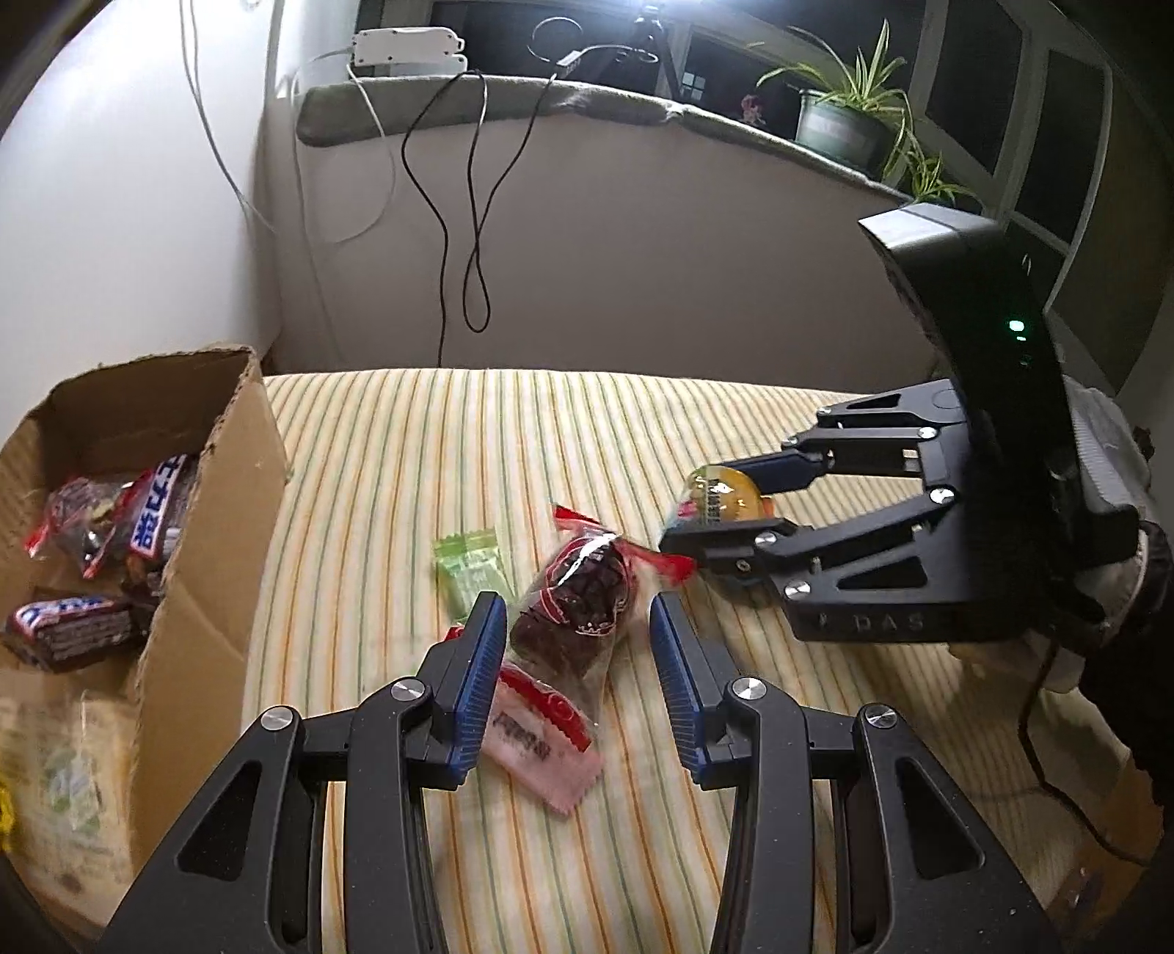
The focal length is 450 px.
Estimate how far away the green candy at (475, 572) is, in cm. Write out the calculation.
Real span: about 2.6 cm
Opposite edges: (437, 586), (503, 563)
Span in pixels = sqrt((503 - 437)^2 + (586 - 563)^2) = 70 px
Distance = focal length * real span / span in pixels = 450 * 2.6 / 70 = 16.7 cm
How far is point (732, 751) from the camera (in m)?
0.064
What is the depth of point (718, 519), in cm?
17.3
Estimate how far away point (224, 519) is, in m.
0.108
